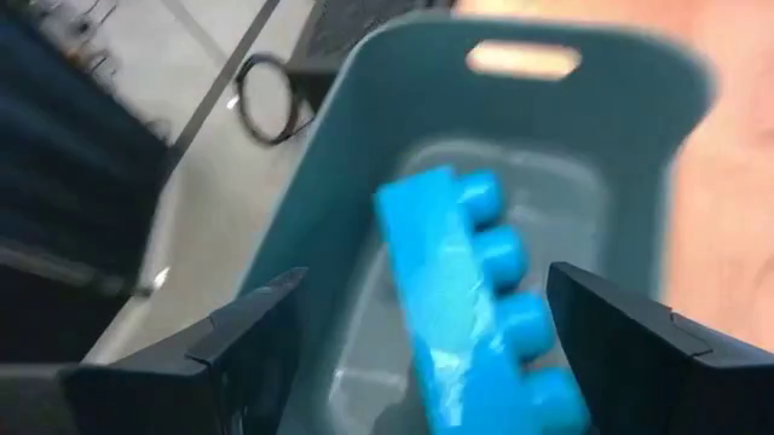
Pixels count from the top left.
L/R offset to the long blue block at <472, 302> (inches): right by 0.8
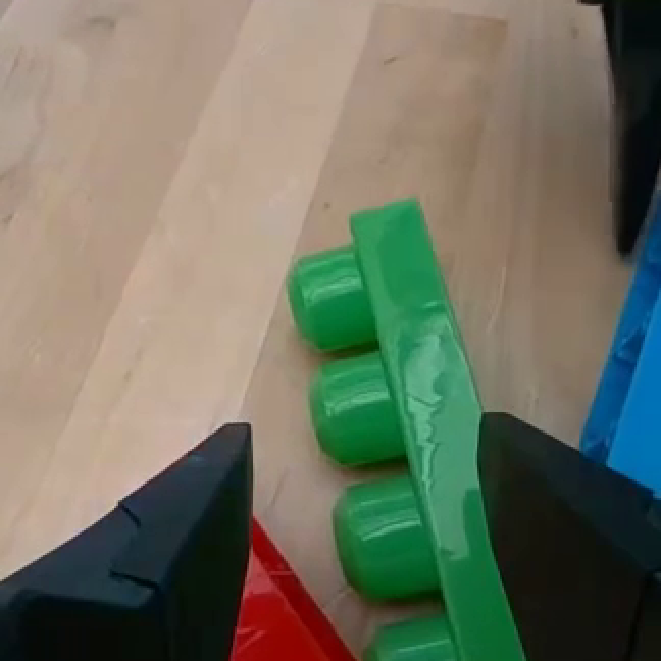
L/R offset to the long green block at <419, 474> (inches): right by 0.7
